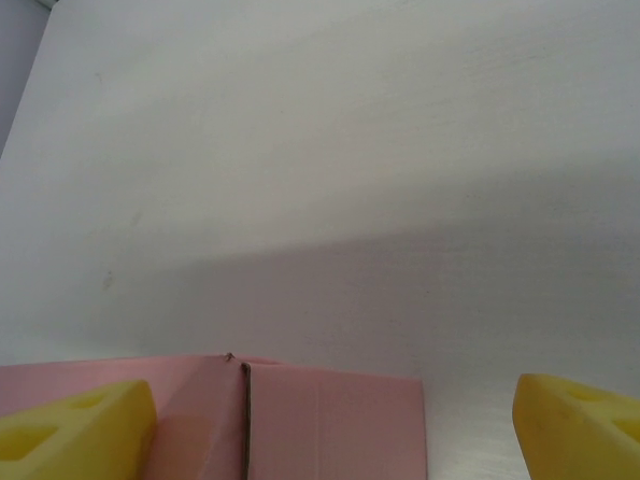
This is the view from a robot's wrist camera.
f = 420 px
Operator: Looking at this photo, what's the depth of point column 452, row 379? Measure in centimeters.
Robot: ~16 cm
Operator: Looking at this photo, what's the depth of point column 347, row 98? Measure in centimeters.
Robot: ~23 cm
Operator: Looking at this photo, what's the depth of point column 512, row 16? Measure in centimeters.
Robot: ~19 cm
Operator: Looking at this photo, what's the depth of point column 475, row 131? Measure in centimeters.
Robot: ~18 cm
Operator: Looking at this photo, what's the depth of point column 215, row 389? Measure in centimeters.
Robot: ~9 cm
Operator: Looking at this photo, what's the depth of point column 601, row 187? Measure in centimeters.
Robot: ~15 cm
